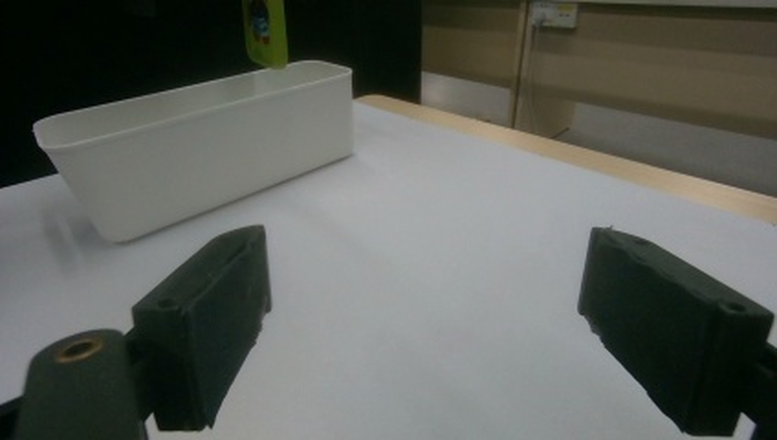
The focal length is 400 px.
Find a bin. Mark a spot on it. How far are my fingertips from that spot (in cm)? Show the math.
Where the fingertips would meet: pixel (419, 250), depth: about 11.2 cm
Bin: pixel (196, 145), depth: about 33.9 cm
Forward = object depth - fingertip depth = 33.9 - 11.2 = 22.7 cm
Right of the fingertips: about -17.2 cm
Down from the fingertips: about -7.3 cm
Distance = sqrt(forward^2 + right^2 + down^2) = sqrt(22.7^2 + (-17.2)^2 + (-7.3)^2) = 29.4 cm
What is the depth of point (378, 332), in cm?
24.7
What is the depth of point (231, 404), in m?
0.21
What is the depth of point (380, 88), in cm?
121.3
